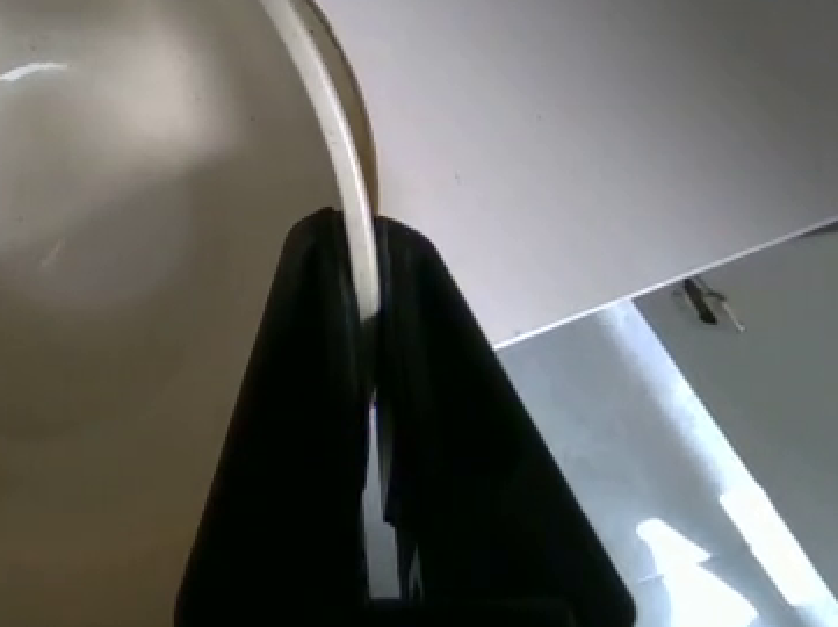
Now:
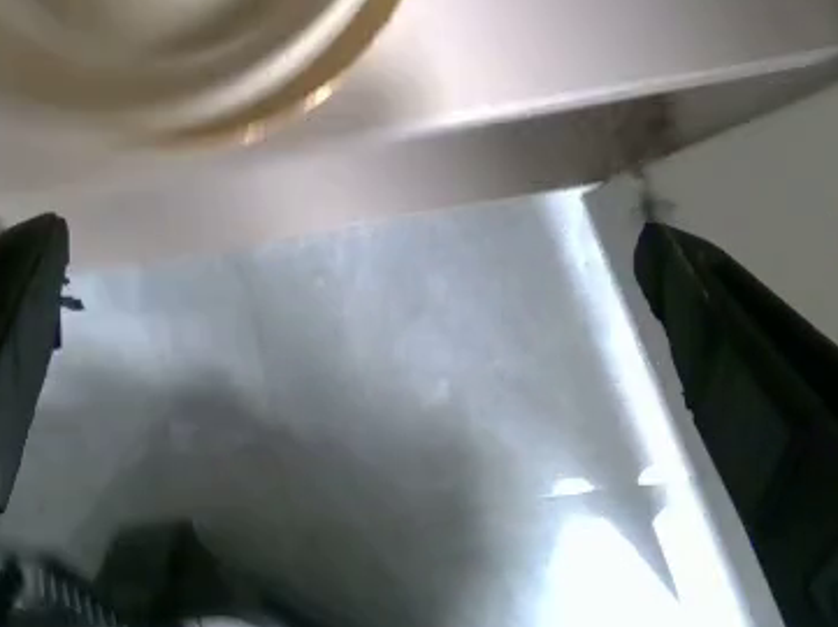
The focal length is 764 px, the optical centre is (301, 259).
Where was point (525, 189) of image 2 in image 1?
hidden
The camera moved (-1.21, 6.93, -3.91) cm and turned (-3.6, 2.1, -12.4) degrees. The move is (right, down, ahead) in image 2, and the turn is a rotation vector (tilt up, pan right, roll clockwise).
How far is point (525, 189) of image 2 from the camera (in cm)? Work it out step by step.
Same point in image 1: hidden, so can't triangulate
Estimated depth ≈ 50.1 cm
